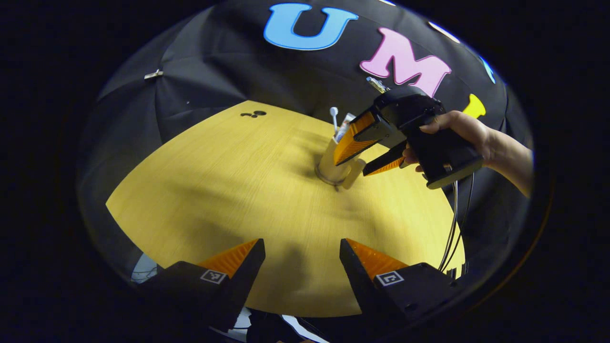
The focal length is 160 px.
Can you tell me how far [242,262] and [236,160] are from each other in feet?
0.94

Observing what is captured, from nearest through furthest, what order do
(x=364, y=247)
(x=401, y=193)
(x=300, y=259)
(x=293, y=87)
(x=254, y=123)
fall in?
1. (x=364, y=247)
2. (x=300, y=259)
3. (x=401, y=193)
4. (x=254, y=123)
5. (x=293, y=87)

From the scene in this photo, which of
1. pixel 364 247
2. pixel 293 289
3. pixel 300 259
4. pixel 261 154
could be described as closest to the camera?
pixel 364 247

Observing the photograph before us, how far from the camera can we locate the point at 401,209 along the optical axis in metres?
0.36

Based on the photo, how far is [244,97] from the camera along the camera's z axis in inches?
23.68

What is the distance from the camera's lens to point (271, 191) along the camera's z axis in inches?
11.70

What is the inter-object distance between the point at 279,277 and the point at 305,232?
0.10m

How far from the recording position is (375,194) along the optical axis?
0.39m

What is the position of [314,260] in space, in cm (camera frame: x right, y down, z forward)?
(1.6, 15.8, 21.2)

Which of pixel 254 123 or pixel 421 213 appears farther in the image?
pixel 254 123

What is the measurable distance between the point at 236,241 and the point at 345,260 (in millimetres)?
168

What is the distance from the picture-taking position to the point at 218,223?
210 mm

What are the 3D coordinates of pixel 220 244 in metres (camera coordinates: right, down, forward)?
(-0.130, 0.122, 0.185)

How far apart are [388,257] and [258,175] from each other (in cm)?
29.1

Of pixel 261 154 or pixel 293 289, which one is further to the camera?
pixel 261 154

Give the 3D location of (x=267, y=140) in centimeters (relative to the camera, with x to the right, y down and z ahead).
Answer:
(-11.0, -11.3, 42.8)

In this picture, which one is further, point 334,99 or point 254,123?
point 334,99

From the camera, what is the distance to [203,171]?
10.81 inches

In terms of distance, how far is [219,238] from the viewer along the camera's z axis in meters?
0.19

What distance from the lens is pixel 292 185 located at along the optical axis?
32.7 centimetres

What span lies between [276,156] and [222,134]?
0.19 metres

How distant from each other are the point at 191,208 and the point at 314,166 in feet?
1.02

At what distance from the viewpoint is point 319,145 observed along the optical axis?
492 millimetres
